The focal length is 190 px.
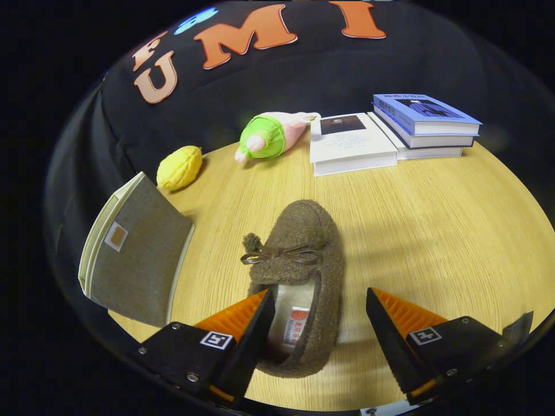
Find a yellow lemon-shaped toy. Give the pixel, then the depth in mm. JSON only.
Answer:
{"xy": [180, 168], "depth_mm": 510}

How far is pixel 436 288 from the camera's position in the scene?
0.444ft

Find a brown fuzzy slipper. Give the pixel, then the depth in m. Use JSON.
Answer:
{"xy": [299, 253], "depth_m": 0.169}

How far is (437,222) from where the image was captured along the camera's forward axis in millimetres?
192

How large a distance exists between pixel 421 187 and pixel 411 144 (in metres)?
0.099

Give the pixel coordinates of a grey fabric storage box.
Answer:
[134,253]

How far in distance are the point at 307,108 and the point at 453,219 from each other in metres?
0.627

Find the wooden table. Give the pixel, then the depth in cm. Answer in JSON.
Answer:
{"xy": [435, 231], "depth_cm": 18.4}

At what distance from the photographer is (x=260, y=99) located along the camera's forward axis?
600 mm

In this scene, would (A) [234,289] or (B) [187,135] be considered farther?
(B) [187,135]

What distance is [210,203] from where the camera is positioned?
0.443m

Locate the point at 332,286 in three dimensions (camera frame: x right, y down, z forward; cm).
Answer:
(4.6, 8.1, 15.0)

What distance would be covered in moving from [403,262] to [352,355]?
0.458 feet

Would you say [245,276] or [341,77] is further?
[341,77]

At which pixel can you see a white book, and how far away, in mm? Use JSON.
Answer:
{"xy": [351, 144], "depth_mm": 337}

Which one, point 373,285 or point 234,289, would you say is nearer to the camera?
point 373,285

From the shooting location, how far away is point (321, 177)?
349 mm

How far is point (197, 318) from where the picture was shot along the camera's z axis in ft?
0.744

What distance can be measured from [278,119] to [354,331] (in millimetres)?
454

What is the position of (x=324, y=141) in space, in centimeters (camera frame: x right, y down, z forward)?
(9.6, -16.8, 38.0)

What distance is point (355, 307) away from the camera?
0.166m

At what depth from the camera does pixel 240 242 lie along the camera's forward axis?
310mm
